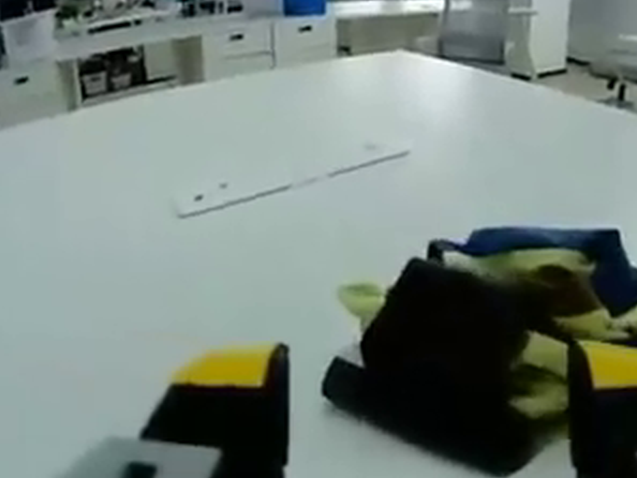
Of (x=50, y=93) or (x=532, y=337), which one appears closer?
(x=532, y=337)

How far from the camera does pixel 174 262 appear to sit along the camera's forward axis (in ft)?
1.277

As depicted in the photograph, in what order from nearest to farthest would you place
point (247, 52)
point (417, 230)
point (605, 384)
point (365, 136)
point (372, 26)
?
point (605, 384), point (417, 230), point (365, 136), point (247, 52), point (372, 26)

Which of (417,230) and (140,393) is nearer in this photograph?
(140,393)

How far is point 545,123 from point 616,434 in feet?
2.190

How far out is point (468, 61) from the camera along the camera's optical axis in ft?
8.324

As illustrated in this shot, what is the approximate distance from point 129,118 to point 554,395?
79.8cm

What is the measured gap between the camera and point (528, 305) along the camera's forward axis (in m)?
0.207

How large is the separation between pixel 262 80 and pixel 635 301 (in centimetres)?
88.7

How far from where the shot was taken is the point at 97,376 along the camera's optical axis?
0.913 feet

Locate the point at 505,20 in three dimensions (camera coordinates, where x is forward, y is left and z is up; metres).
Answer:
(2.380, -1.123, 1.344)

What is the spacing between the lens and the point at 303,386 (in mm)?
269

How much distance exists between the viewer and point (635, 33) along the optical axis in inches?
139.28

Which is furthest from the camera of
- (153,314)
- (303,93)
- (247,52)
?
(247,52)

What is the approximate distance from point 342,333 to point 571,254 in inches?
6.19

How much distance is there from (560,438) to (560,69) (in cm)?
487.4

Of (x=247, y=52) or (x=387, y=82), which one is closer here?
(x=387, y=82)

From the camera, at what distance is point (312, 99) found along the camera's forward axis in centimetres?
79.8

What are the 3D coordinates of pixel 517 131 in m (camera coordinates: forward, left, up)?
(0.596, -0.287, 0.152)

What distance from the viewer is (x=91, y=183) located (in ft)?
1.783

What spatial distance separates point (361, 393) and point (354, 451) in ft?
0.120

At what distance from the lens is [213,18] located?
270.7cm

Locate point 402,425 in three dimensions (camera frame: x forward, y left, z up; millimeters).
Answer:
(235, -41, -105)
